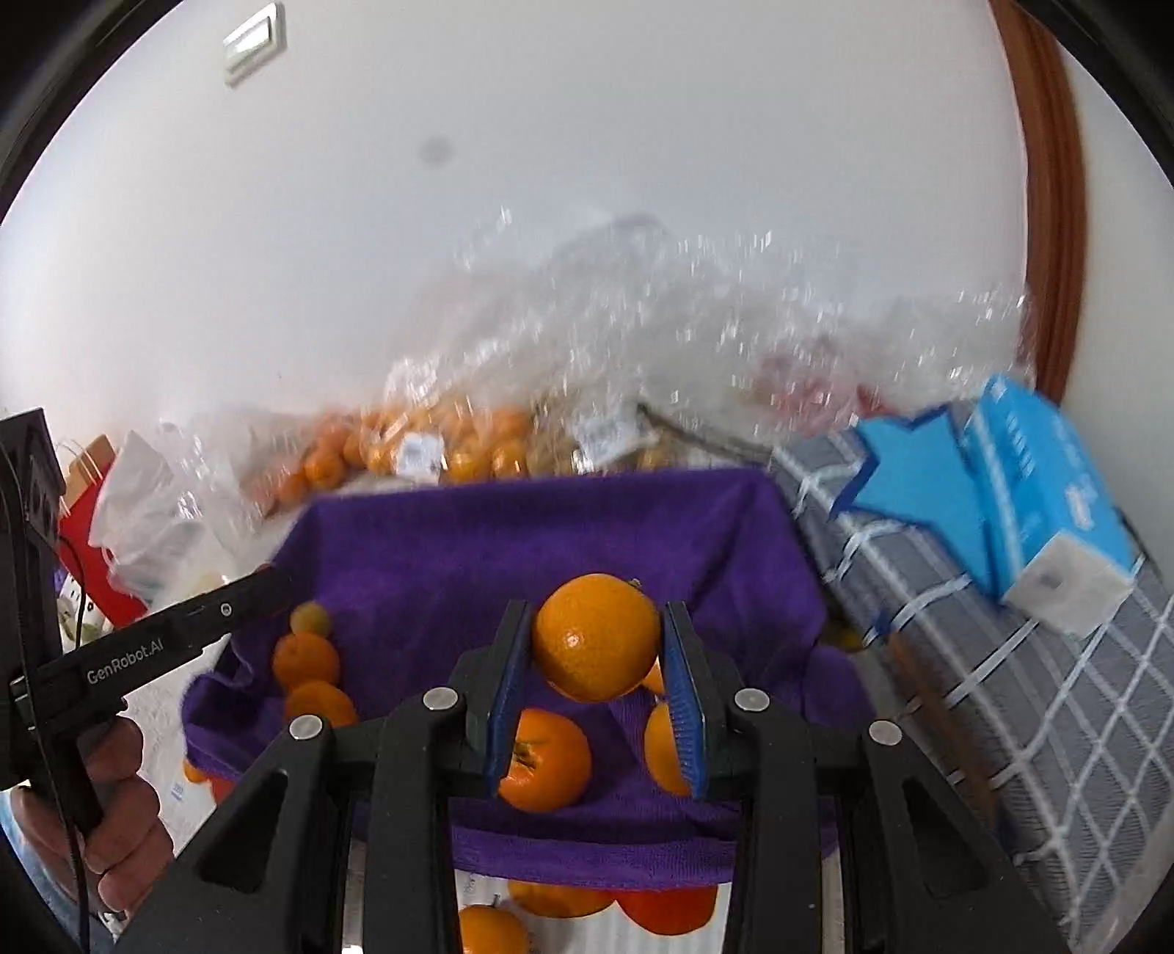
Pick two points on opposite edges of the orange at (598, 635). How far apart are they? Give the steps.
True span ≈ 3.1 cm
Opposite edges: (552, 685), (640, 592)
Apparent span = √((640 − 552)² + (685 − 592)²) = 128 px
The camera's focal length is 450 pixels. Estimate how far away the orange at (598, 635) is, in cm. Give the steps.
Distance = focal length × true span ÷ apparent span = 450 × 3.1 ÷ 128 = 10.9 cm
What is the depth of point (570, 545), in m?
0.267
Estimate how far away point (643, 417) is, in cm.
31.5
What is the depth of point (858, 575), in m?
0.181
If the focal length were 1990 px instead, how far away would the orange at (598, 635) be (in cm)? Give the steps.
Distance = focal length × true span ÷ apparent span = 1990 × 3.1 ÷ 128 = 48.2 cm
